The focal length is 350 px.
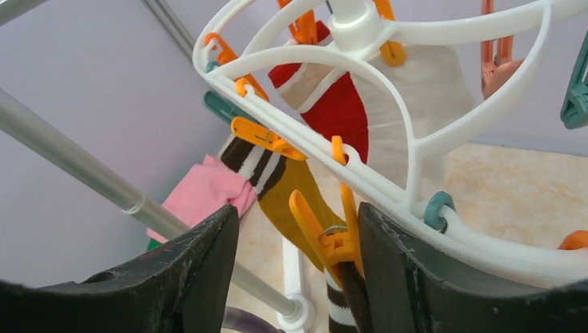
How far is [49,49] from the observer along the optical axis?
2.036 ft

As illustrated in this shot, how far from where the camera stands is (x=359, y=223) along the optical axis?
0.463 feet

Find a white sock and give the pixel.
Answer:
(439,104)

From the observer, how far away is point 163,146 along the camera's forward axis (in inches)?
32.88

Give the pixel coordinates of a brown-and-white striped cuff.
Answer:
[343,311]

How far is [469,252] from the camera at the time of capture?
0.10 meters

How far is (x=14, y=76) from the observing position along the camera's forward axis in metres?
0.59

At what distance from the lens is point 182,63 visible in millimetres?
833

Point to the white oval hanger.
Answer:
[447,33]

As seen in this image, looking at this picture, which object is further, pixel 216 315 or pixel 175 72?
pixel 175 72

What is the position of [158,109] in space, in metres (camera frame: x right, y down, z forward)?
(-0.314, -0.132, 0.806)

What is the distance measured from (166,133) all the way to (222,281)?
2.547 ft

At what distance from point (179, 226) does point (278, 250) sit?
1.137ft

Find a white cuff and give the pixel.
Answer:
[339, 112]

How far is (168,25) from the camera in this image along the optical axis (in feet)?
2.53

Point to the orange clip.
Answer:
[331, 236]

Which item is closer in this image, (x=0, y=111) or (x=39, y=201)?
(x=0, y=111)

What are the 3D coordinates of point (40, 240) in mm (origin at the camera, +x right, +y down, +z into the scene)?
(-479, 141, 663)

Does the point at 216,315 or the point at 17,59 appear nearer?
the point at 216,315

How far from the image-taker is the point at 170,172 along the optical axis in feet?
2.83

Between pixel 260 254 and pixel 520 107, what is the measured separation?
51.8cm

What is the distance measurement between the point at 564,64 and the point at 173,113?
76.6cm
